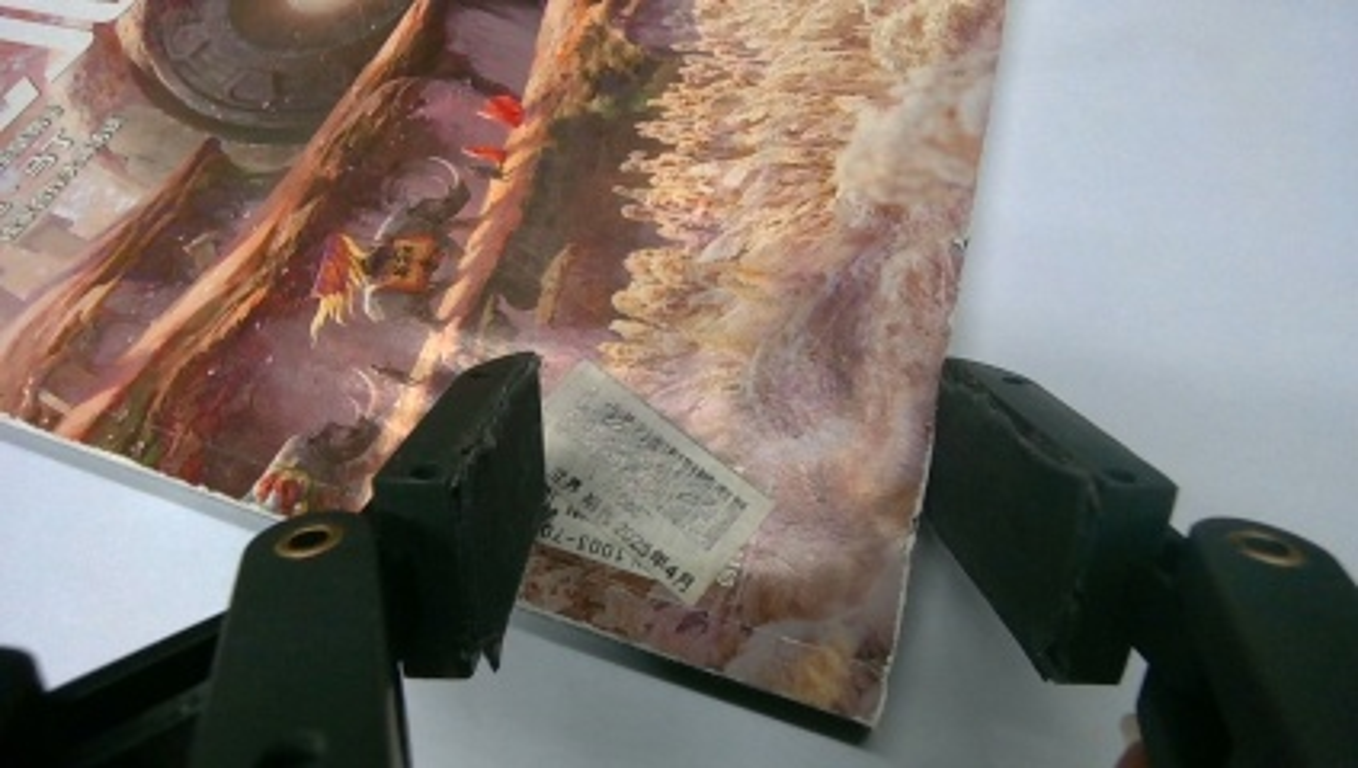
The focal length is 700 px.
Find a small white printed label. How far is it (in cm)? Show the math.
Pixel: (651, 478)
Edge pixels: (580, 554), (677, 430)
Span in pixels = sqrt((677 - 580)^2 + (554 - 430)^2) = 157 px
Real span: about 2.2 cm
Depth = focal length * real span / span in pixels = 700 * 2.2 / 157 = 9.8 cm
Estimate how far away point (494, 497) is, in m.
0.076
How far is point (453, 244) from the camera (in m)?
0.126
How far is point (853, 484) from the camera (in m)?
0.096
